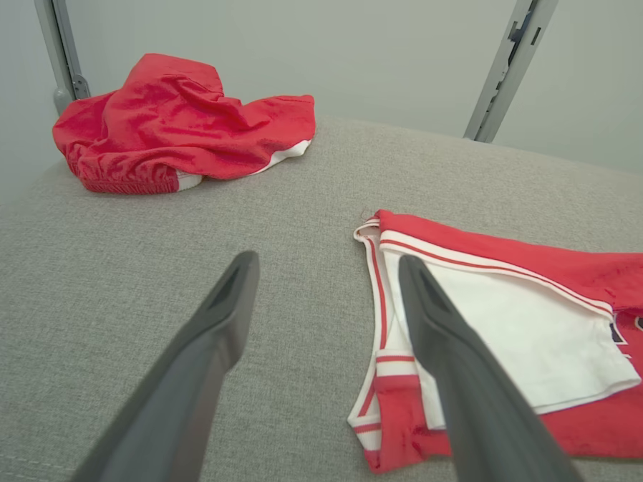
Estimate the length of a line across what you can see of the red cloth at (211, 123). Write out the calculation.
True span ≈ 26.7 cm
Endpoints: (56, 123), (314, 123)
Span in pixels = 314 − 56 = 258 px
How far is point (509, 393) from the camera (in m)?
0.07
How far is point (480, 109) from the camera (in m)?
0.83
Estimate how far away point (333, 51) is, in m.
0.78
